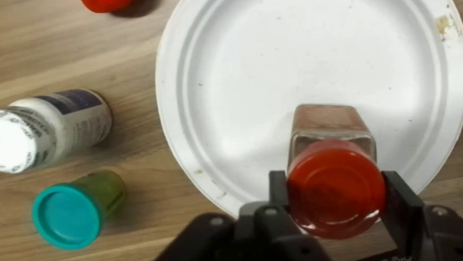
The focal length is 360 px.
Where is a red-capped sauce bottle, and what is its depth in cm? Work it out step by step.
Location: (336, 182)
Endpoints: (288, 171), (380, 171)
Span in pixels = 380 - 288 = 92 px
Physical span ≈ 4.0 cm
Depth = focal length × physical span / span in pixels = 360 × 4.0 / 92 = 15.7 cm
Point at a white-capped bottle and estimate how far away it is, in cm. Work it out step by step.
Location: (49, 125)
Endpoints: (35, 96), (52, 164)
Span in pixels = √((52 - 35)² + (164 - 96)²) = 70 px
Physical span ≈ 4.5 cm
Depth = focal length × physical span / span in pixels = 360 × 4.5 / 70 = 23.1 cm
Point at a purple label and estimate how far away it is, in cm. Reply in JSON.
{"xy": [70, 101], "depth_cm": 25.3}
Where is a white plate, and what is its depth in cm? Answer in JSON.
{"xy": [288, 35], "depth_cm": 25.9}
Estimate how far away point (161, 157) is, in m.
0.30
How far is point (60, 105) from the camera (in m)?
0.24
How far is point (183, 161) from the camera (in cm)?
27.5
